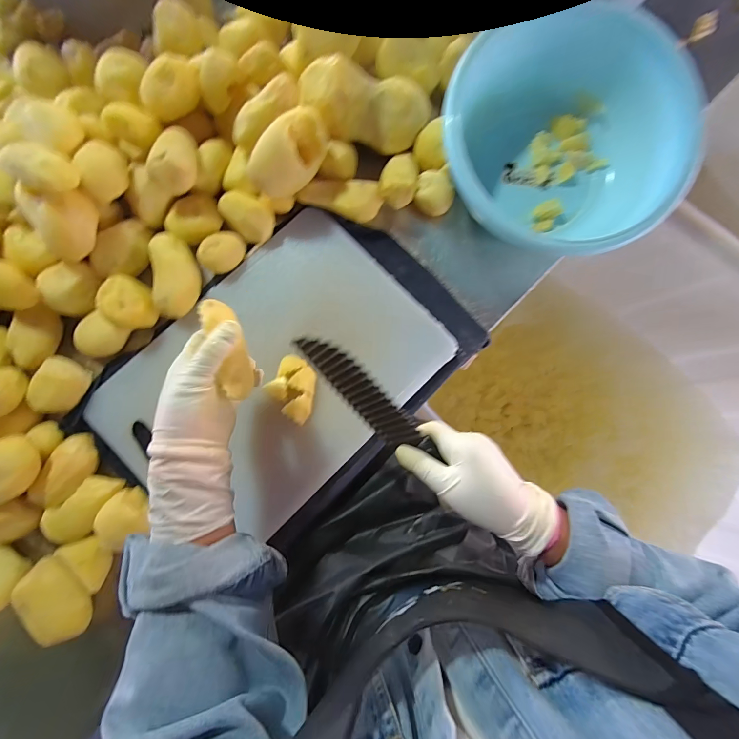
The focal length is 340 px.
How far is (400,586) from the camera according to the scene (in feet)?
1.23

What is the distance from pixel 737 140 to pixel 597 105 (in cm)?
64.4

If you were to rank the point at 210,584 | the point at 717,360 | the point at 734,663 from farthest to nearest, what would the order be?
1. the point at 717,360
2. the point at 210,584
3. the point at 734,663

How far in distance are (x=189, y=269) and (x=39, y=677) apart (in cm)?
53.8

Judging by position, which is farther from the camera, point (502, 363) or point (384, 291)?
point (502, 363)

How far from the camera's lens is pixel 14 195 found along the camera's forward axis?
1.236 feet

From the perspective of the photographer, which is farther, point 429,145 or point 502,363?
point 502,363

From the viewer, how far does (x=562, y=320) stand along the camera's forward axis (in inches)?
36.50

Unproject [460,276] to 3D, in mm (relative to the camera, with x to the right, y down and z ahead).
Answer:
(123, -125, 460)

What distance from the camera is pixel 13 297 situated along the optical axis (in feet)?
1.27

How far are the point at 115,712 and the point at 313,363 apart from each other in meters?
0.29

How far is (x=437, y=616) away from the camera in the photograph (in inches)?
7.56

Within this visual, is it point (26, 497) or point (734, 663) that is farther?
point (26, 497)

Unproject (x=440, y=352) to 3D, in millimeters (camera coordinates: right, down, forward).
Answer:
(91, -22, 437)

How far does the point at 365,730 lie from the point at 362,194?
1.621ft

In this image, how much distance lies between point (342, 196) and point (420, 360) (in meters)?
0.23

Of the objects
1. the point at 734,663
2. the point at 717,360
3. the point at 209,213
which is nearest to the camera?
the point at 734,663

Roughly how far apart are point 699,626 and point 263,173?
0.52 meters

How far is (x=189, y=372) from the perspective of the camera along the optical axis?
0.28m

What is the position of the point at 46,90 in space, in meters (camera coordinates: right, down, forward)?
(-0.397, -0.343, 0.419)

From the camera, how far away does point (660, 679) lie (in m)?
0.17

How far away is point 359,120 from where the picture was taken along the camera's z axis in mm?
425

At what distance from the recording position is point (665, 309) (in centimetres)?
81.7
